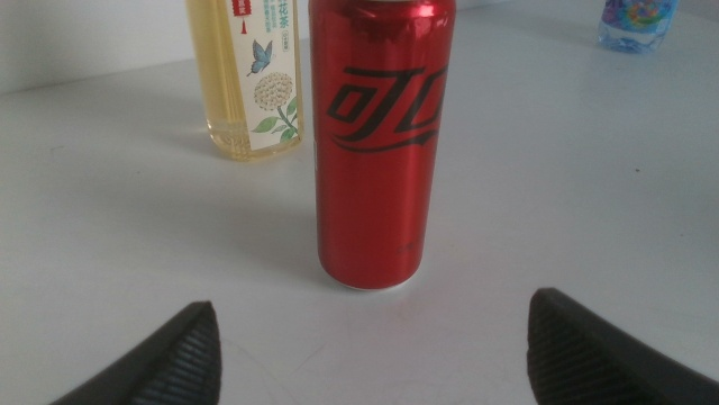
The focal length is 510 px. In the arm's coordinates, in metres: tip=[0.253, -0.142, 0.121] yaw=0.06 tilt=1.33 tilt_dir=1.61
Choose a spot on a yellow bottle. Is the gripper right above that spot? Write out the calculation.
Yellow bottle: pixel (248, 78)
Where the gripper would land: below the picture
Offset right in the picture: about -0.071 m
Offset up in the picture: about 0.225 m
Picture right, in the arm's axes = (cos(yaw), sin(yaw)) = (cos(0.06), sin(0.06)) = (0.998, 0.060)
Picture up, in the arm's axes = (-sin(yaw), cos(yaw)) = (-0.060, 0.998)
Move = offset right * picture right + offset up * picture up = -0.071 * (0.998, 0.060) + 0.225 * (-0.060, 0.998) = (-0.084, 0.220) m
Goal = tip + move = (0.253, -0.142) + (-0.084, 0.220) = (0.169, 0.078) m
Distance to move = sqrt((-0.084)^2 + 0.220^2) = 0.235 m
Lined up (within 0.02 m)? 0.235 >= 0.02, so no
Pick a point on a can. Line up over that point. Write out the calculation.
Can: pixel (378, 146)
Where the gripper would land: below the picture
Offset right in the picture: about 0.004 m
Offset up in the picture: about 0.101 m
Picture right, in the arm's axes = (cos(yaw), sin(yaw)) = (cos(0.06), sin(0.06)) = (0.998, 0.060)
Picture up, in the arm's axes = (-sin(yaw), cos(yaw)) = (-0.060, 0.998)
Move = offset right * picture right + offset up * picture up = 0.004 * (0.998, 0.060) + 0.101 * (-0.060, 0.998) = (-0.002, 0.101) m
Goal = tip + move = (0.253, -0.142) + (-0.002, 0.101) = (0.251, -0.041) m
Distance to move = sqrt((-0.002)^2 + 0.101^2) = 0.101 m
Lined up before moving (within 0.02 m)? 0.101 >= 0.02, so no
